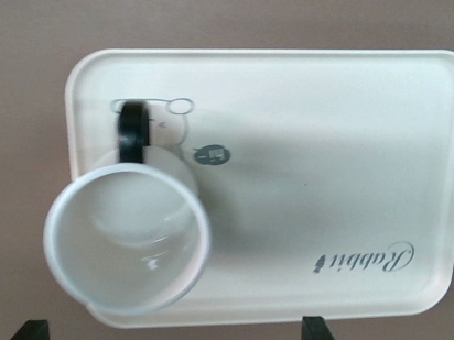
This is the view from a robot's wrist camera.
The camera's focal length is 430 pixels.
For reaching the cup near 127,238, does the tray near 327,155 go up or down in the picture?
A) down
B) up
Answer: A
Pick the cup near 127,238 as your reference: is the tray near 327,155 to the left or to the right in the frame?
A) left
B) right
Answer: B
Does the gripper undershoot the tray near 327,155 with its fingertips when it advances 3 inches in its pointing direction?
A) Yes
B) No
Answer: A
